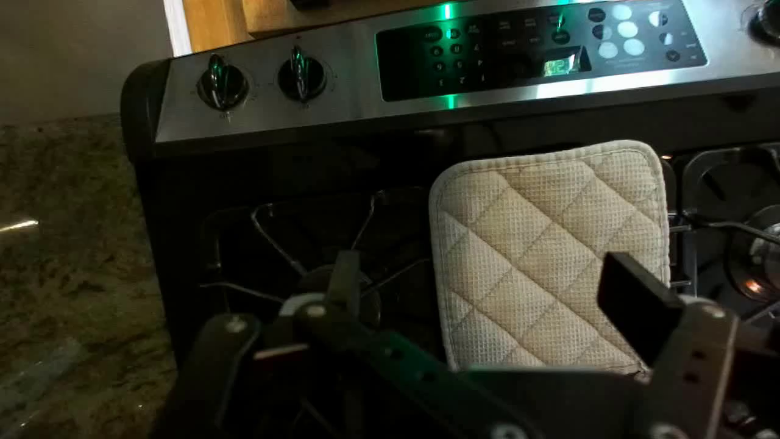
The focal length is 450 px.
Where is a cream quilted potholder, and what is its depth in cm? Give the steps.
Pixel: (534, 212)
Opposite edges: (435, 272), (668, 252)
Span in pixels = sqrt((668 - 435)^2 + (272 - 252)^2) = 234 px
True span: about 20.0 cm
Depth = focal length * true span / span in pixels = 450 * 20.0 / 234 = 38.5 cm
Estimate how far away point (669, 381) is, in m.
0.083
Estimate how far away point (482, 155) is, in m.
0.419
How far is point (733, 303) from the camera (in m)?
0.447
